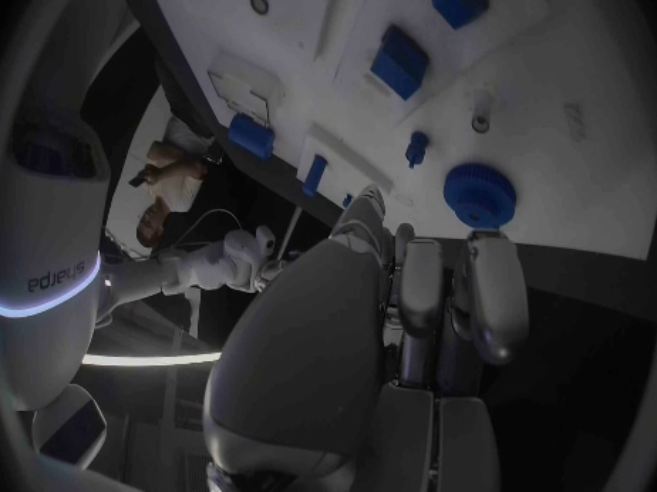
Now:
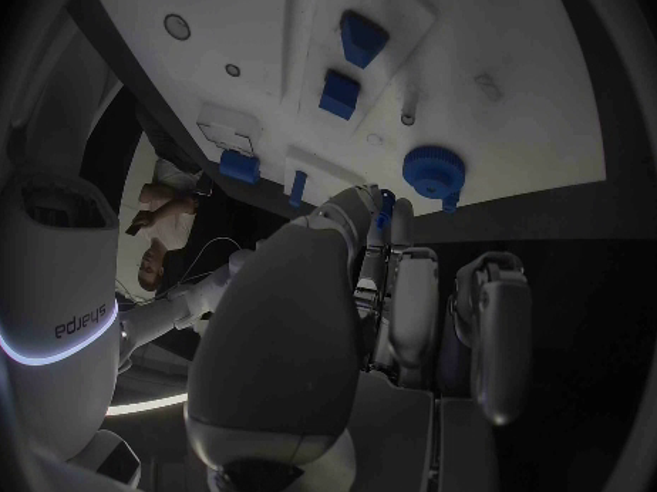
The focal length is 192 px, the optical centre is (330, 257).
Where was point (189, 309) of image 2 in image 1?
[178, 277]
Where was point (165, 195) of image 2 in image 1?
[173, 155]
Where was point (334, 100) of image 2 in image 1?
[397, 66]
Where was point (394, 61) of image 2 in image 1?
[480, 46]
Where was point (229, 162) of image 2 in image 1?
[240, 129]
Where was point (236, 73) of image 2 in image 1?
[264, 9]
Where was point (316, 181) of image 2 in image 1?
[336, 172]
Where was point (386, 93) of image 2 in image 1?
[454, 83]
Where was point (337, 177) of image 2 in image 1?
[362, 173]
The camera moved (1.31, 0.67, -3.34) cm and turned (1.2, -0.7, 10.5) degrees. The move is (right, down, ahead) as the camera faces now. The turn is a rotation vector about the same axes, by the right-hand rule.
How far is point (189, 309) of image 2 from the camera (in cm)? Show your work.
In image 1: (178, 277)
Lens distortion: too large to triangulate
Estimated depth ≈ 50.1 cm
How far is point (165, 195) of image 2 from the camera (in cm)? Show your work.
In image 1: (173, 155)
Lens distortion: too large to triangulate
Estimated depth ≈ 100.9 cm
